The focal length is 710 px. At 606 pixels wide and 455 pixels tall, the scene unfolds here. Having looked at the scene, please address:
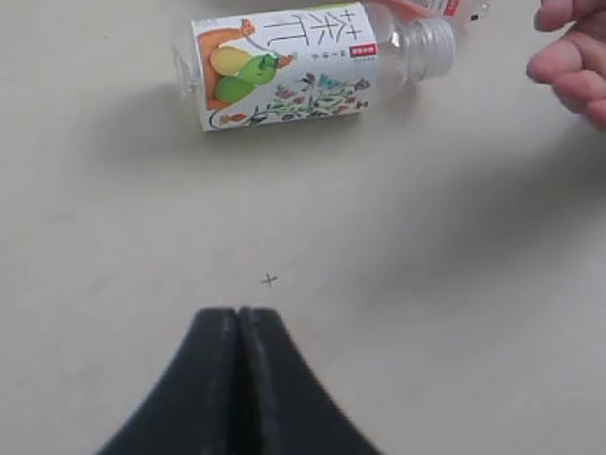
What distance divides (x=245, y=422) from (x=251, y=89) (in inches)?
13.77

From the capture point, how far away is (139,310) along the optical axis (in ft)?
1.328

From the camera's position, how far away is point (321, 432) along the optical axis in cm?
8.2

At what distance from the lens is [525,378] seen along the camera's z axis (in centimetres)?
41.0

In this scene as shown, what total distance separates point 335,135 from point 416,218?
0.256ft

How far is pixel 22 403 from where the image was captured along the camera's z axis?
1.227 feet

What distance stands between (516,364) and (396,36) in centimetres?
20.8

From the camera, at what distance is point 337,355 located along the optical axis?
0.404 metres

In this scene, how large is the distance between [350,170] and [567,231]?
136mm

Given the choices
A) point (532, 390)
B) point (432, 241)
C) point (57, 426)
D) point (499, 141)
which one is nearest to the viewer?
point (57, 426)

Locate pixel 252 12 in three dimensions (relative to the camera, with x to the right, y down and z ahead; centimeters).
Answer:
(-3.7, -16.3, 53.0)

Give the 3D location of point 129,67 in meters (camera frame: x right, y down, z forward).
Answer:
(-0.123, -0.114, 0.492)

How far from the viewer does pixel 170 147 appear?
1.516 feet

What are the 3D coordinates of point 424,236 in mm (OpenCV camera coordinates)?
(73, 5, 447)

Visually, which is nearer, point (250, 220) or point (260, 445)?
point (260, 445)

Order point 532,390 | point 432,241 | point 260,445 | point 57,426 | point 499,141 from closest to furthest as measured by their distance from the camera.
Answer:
1. point 260,445
2. point 57,426
3. point 532,390
4. point 432,241
5. point 499,141

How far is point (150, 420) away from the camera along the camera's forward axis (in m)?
0.082

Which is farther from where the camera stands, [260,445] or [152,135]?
[152,135]

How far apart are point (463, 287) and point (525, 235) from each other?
5.6 cm

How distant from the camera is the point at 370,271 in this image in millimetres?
432

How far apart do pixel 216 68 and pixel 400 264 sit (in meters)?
0.161

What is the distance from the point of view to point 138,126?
18.41 inches

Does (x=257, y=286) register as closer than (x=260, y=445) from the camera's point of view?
No
